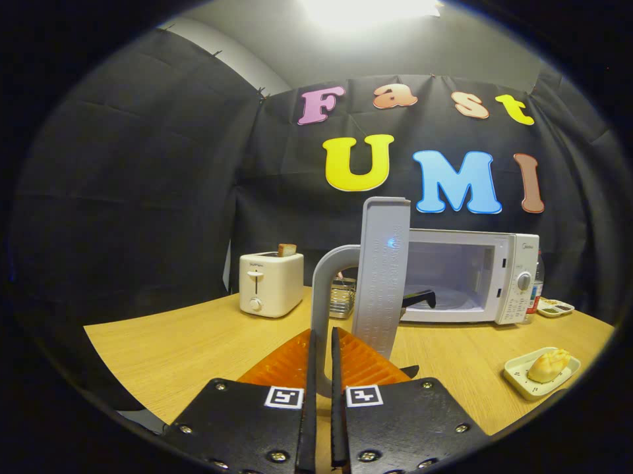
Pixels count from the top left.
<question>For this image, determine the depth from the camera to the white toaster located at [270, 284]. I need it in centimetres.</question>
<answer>~49.4 cm.</answer>
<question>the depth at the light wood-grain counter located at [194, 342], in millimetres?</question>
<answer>~327 mm.</answer>
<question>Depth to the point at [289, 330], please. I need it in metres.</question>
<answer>~0.428 m.</answer>
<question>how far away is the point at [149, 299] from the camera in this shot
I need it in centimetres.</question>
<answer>~63.6 cm.</answer>
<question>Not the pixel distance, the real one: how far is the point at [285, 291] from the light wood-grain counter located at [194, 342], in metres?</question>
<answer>~0.263 m.</answer>
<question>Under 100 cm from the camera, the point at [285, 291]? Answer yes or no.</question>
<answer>Yes.</answer>
